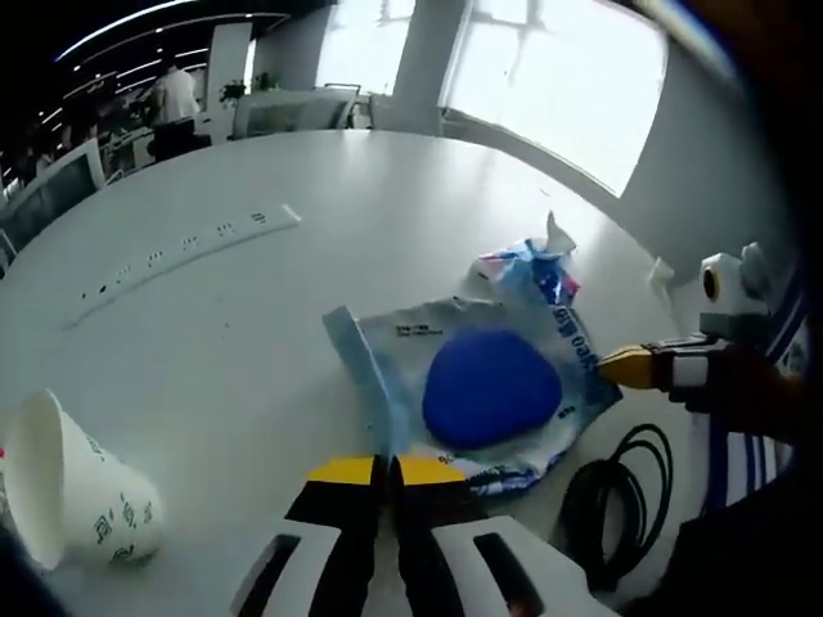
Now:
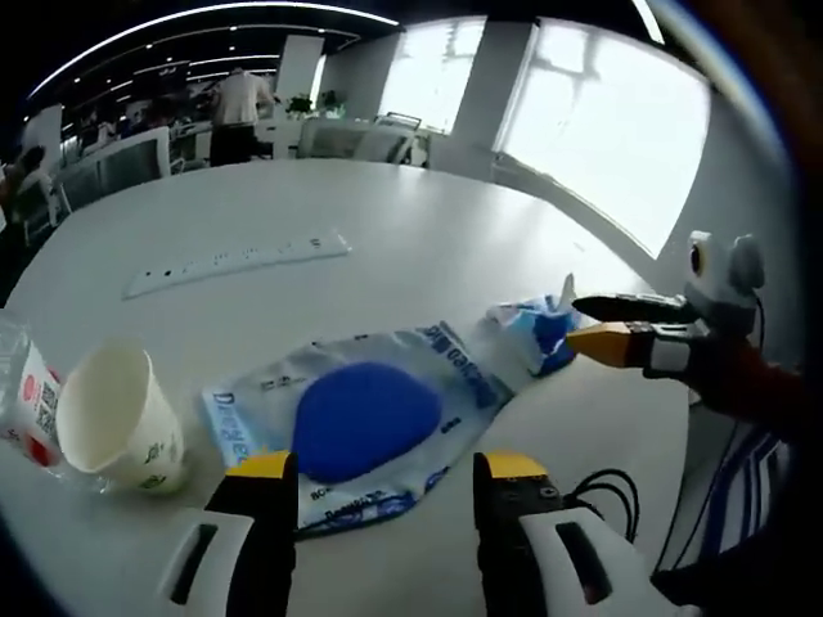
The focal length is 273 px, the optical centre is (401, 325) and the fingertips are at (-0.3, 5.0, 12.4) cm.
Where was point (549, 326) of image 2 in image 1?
[543, 270]
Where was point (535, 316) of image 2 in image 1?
[529, 264]
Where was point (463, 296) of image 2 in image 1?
[431, 253]
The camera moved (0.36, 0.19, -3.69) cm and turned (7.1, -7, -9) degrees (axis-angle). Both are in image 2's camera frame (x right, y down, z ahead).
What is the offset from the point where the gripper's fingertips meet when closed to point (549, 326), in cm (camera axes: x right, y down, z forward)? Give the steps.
Same point in image 1: (543, 270)
Lens distortion: too large to triangulate
Depth ~ 27.5 cm
Right of the camera ~ 16.6 cm
Down from the camera ~ 0.0 cm
Offset = (right, down, depth) - fingertips = (16.6, 0.0, 27.5) - (-0.3, 5.0, 12.4) = (16.9, -5.0, 15.1) cm
Between the fingers? no
